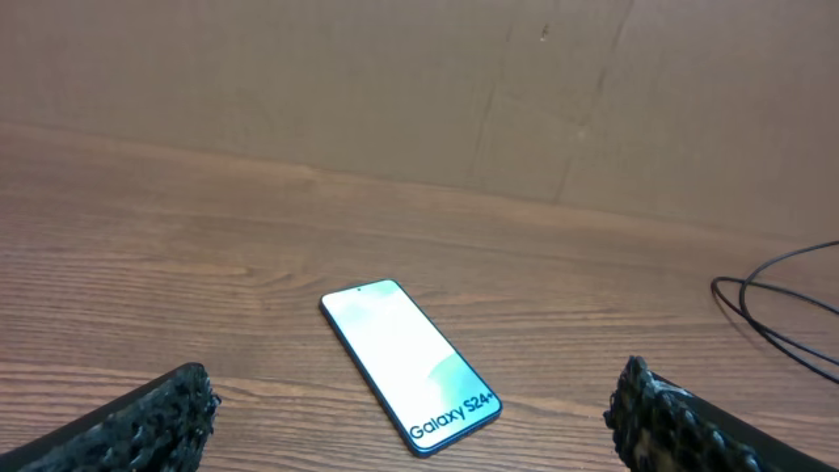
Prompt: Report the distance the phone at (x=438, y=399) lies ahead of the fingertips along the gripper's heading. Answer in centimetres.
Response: 14.1

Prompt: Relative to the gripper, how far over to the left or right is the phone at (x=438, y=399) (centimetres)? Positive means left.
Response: -1.3

